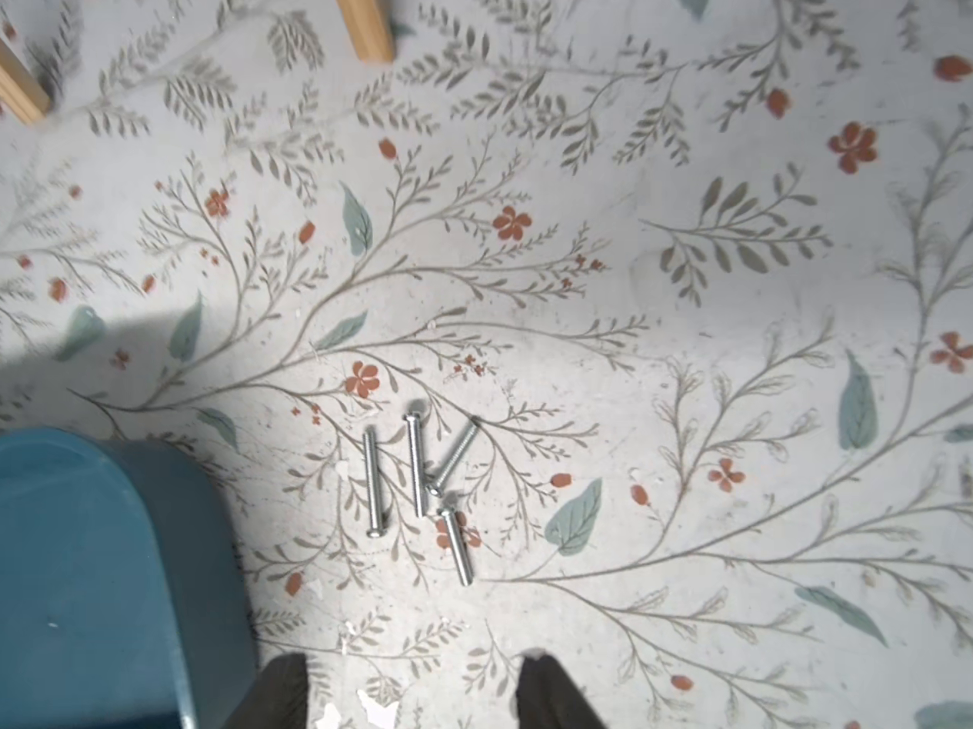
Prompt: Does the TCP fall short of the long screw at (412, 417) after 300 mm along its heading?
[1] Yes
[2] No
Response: [2]

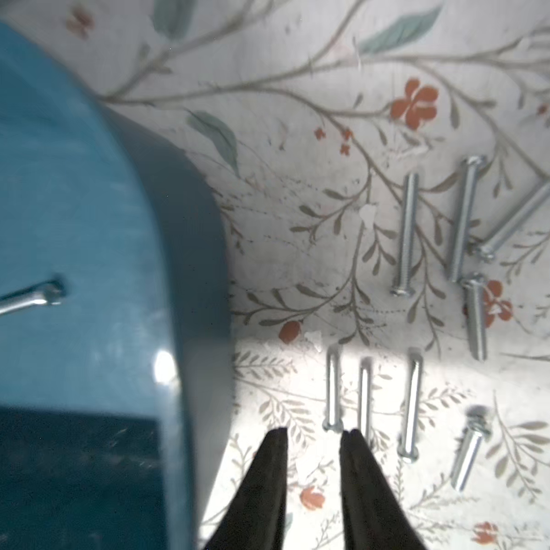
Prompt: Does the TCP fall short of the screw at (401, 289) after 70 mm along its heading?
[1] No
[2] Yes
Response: [1]

